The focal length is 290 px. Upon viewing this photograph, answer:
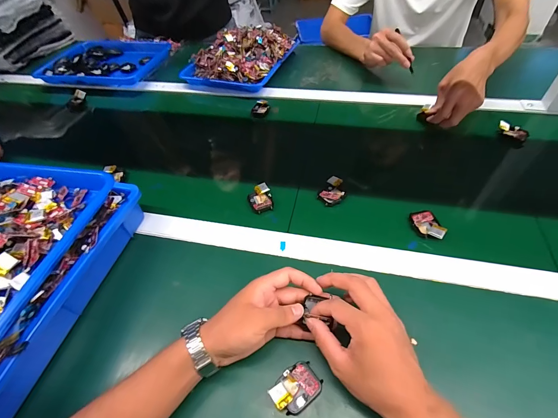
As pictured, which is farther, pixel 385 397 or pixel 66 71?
pixel 66 71

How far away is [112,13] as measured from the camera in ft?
6.32

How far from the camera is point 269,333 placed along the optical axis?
1.127ft

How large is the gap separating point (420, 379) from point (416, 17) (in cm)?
94.8

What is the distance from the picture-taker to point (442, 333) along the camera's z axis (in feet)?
1.16

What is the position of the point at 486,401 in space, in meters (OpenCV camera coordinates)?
(0.220, 0.204, 0.307)

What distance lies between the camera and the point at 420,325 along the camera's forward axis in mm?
366

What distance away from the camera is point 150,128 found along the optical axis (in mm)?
1211

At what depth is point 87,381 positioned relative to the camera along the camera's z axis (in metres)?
0.38

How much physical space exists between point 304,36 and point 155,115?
1.26m

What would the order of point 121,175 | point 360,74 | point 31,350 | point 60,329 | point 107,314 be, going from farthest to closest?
1. point 360,74
2. point 121,175
3. point 107,314
4. point 60,329
5. point 31,350

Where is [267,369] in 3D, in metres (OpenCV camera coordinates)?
(-0.013, 0.183, 0.333)

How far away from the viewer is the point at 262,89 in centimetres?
73.0

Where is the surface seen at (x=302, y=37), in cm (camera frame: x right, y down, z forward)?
(15.6, -115.3, 192.9)

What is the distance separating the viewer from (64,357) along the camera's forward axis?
0.36 metres

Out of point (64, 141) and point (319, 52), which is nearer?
point (319, 52)

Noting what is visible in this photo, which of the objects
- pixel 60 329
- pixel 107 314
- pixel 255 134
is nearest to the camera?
pixel 60 329

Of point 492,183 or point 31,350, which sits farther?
point 492,183

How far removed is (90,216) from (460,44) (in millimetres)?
1093

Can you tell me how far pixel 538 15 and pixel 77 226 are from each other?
9.516 feet

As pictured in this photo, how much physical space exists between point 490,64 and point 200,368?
27.33 inches

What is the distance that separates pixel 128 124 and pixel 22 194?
2.876 feet

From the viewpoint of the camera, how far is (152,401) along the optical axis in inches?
10.82
